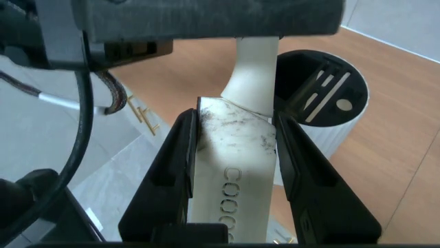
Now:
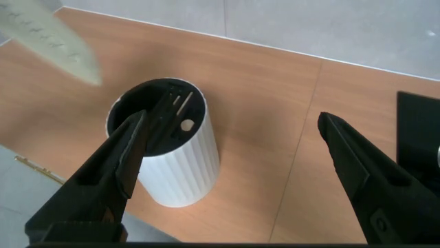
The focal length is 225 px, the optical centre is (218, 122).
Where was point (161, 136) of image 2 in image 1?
[317, 109]
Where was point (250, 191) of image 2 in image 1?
[359, 195]
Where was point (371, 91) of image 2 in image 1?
out of view
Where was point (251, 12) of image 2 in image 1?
[398, 2]
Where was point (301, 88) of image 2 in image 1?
[434, 102]
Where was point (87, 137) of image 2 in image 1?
[195, 93]
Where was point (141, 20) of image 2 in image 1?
out of view
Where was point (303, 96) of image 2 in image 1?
[436, 112]
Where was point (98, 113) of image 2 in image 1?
[207, 74]
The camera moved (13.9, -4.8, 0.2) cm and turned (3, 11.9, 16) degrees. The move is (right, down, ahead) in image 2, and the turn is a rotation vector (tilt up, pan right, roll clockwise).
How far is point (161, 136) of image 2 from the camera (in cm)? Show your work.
Match in image 1: (317, 109)
Lens distortion: small
Without the rotation = (317, 109) rotated by (-3, -11.9, -16) degrees = (260, 102)
Shift in x = 260 - 161 = 99 px
Pixels from centre = 260 - 218 = 42 px
Depth = (focal length × move right - pixels from centre × move ahead) / shift = (225 × 13.9 - 42 × 0.2) / 99 = (3127.5 - 8.4) / 99 = 3119.1 / 99 = 31.5 cm
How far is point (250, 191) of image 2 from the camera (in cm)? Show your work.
Match in image 1: (359, 195)
Lens distortion: small
Without the rotation = (359, 195) rotated by (-3, -11.9, -16) degrees = (317, 168)
Shift in x = 317 - 250 = 67 px
Pixels from centre = 317 - 218 = 99 px
Depth = (focal length × move right - pixels from centre × move ahead) / shift = (225 × 13.9 - 99 × 0.2) / 67 = (3127.5 - 19.8) / 67 = 3107.7 / 67 = 46.4 cm
